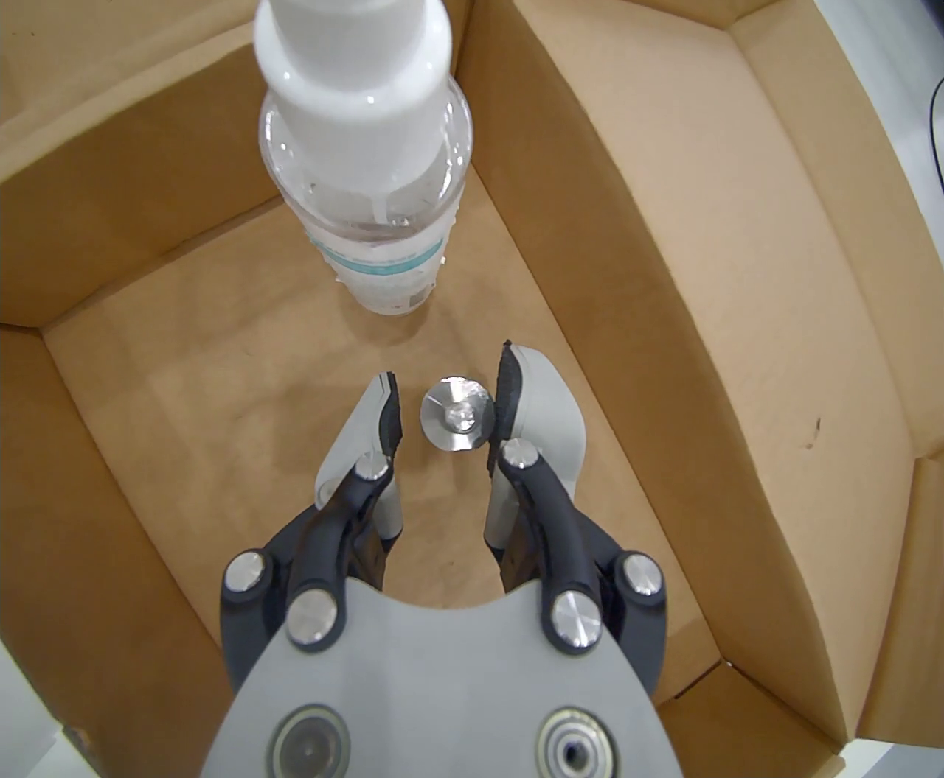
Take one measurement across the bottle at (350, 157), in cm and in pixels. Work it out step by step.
Actual size: about 3.9 cm
Endpoints: (262, 157), (470, 157)
Apparent size = 470 - 262 = 208 px
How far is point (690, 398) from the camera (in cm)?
11.7
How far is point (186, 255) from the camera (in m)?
0.148
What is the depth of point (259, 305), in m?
0.151
